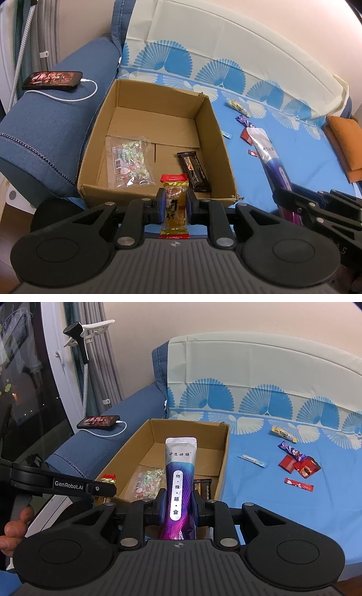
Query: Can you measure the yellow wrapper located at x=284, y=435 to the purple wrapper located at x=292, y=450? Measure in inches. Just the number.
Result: 3.9
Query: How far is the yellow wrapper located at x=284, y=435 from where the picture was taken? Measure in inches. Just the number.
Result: 23.8
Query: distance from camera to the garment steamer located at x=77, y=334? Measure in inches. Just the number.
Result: 23.4
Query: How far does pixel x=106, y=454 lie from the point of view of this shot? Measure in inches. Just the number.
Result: 19.1
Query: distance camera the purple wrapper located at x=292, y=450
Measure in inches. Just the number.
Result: 20.8
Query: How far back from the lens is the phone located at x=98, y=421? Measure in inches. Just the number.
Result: 21.3
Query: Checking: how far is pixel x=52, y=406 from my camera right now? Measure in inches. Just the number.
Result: 39.2
